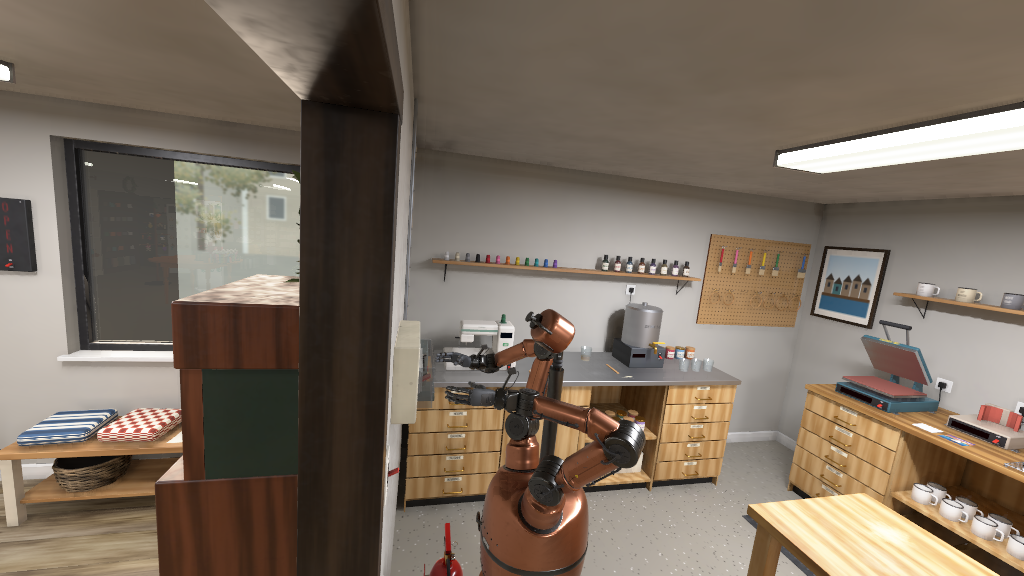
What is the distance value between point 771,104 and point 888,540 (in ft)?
5.179

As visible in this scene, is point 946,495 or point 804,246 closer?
point 946,495

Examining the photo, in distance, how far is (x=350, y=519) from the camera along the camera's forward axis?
71.2cm

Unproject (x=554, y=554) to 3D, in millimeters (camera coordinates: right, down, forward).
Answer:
(140, 876, 1254)

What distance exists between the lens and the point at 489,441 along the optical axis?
8.185 feet

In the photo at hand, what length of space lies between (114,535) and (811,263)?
18.011ft

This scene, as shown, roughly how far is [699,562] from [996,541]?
153.2cm

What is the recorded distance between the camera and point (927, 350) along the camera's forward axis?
277.7 centimetres

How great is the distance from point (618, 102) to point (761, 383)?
3.474m

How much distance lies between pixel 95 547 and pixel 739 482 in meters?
4.204

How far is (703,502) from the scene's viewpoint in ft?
9.258

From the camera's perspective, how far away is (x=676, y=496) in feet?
9.387

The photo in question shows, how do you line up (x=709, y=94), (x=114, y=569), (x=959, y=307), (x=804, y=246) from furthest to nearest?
(x=804, y=246) → (x=959, y=307) → (x=114, y=569) → (x=709, y=94)

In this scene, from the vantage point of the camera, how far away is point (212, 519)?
1069mm

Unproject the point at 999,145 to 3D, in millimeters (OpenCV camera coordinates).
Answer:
(1632, -477, 1277)

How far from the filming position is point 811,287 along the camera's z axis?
361.8 centimetres

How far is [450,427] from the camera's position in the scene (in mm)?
2374

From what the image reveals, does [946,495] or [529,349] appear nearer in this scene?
[529,349]

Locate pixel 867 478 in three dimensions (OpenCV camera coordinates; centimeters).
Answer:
(234.3, 125.6, 251.5)

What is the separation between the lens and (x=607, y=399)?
10.935 ft

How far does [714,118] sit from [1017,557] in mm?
2738

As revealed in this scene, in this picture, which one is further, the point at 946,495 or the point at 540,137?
the point at 946,495

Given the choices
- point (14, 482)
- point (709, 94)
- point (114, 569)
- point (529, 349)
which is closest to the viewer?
point (709, 94)
